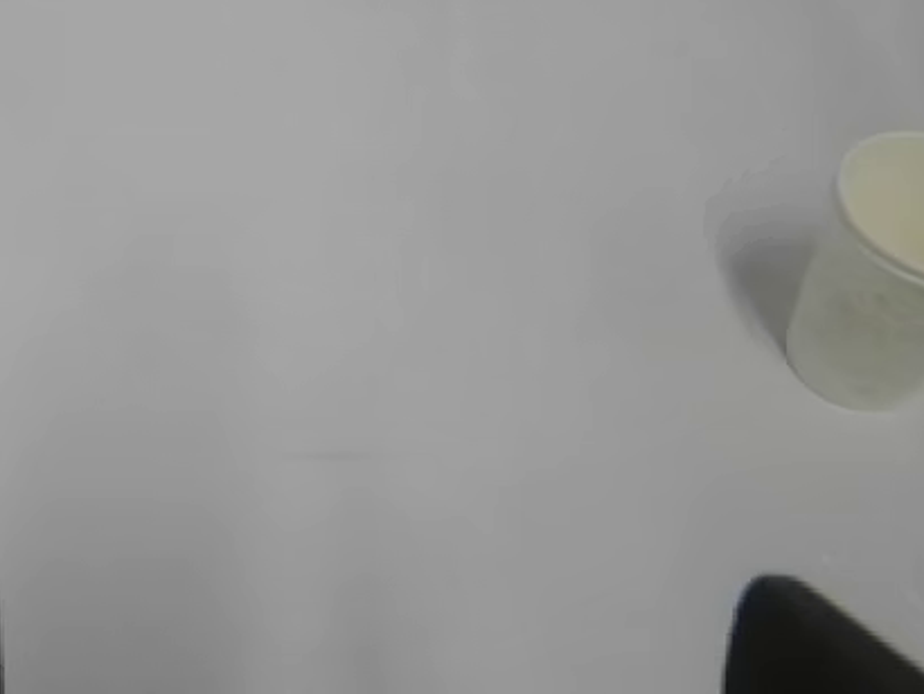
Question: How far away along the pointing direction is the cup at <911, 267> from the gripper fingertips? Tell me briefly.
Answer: About 0.250 m.

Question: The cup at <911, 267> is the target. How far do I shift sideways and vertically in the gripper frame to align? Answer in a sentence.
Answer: Go 0.177 m to the right and 0.035 m down.

